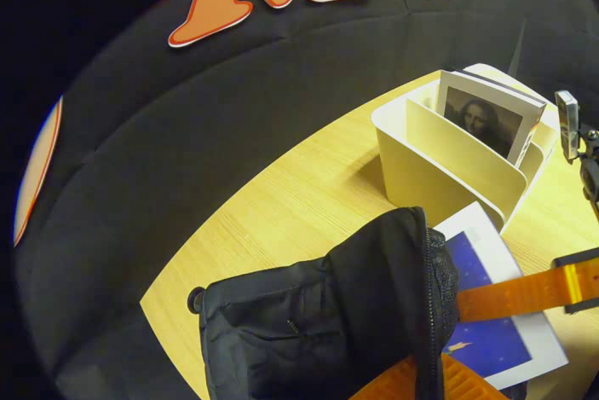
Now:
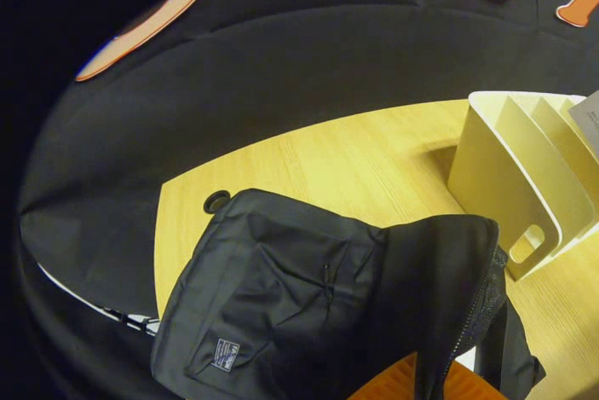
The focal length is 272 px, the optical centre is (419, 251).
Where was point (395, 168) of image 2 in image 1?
[334, 201]
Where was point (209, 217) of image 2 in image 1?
[196, 317]
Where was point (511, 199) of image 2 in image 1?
[444, 194]
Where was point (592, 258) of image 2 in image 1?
[546, 212]
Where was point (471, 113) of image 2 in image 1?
[379, 133]
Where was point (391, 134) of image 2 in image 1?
[314, 168]
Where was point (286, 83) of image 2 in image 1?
[197, 164]
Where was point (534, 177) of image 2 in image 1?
[461, 166]
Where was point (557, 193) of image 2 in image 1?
[488, 173]
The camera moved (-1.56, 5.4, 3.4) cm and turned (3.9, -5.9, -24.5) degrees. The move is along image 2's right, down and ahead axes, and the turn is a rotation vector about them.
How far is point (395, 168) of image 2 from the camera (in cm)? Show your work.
Same point in image 1: (334, 201)
Lens distortion: too large to triangulate
Depth by eye ≈ 49.3 cm
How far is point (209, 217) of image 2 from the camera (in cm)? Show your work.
Same point in image 1: (196, 317)
Lens distortion: too large to triangulate
Depth by eye ≈ 37.8 cm
